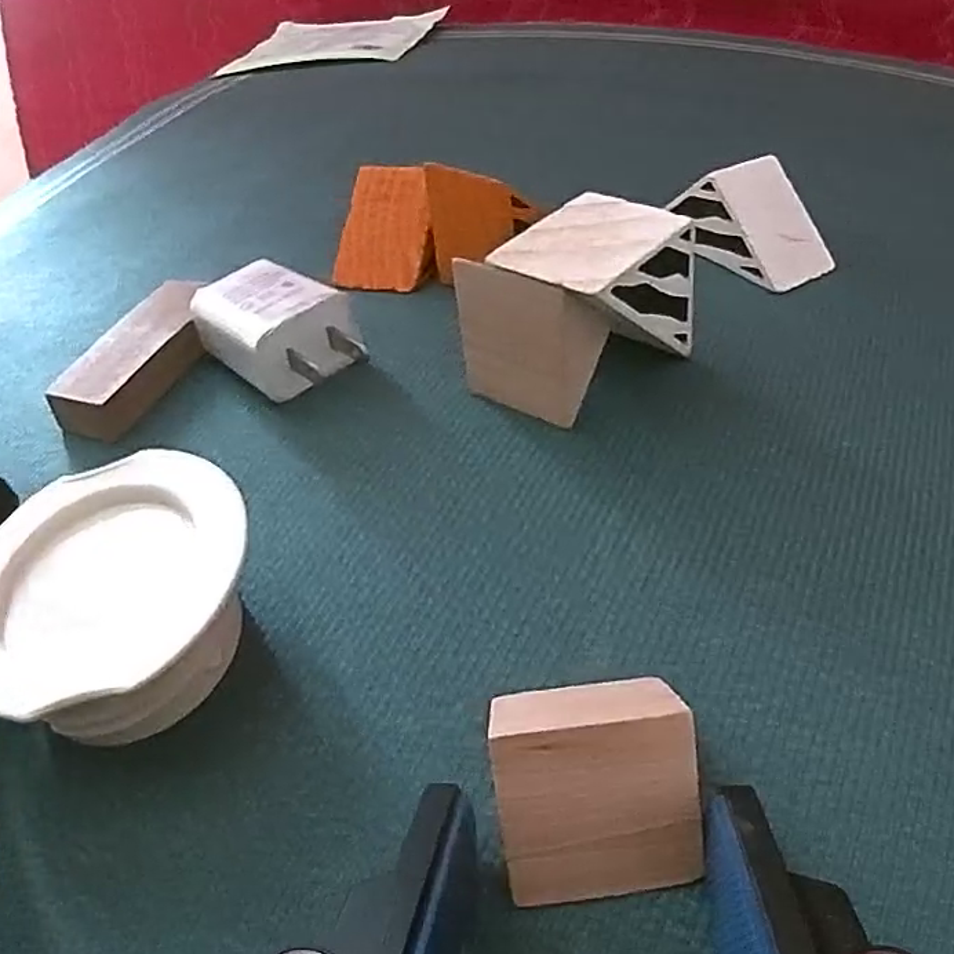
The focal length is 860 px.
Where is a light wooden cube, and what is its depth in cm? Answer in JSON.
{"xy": [599, 787], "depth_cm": 11.9}
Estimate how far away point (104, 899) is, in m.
0.118
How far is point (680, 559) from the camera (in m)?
0.164
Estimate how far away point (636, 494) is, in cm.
17.6
